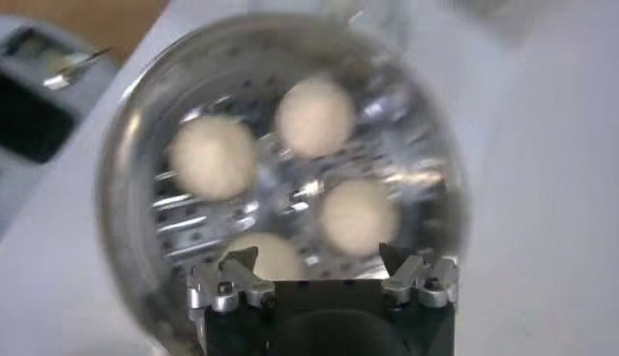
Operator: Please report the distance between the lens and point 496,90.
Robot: 45.9 cm
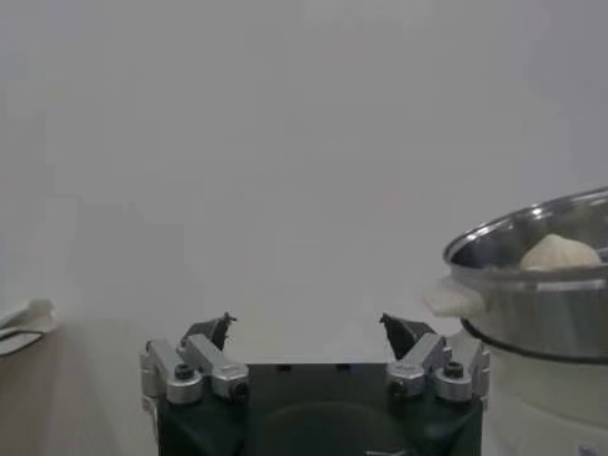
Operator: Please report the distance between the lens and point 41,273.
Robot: 68.2 cm
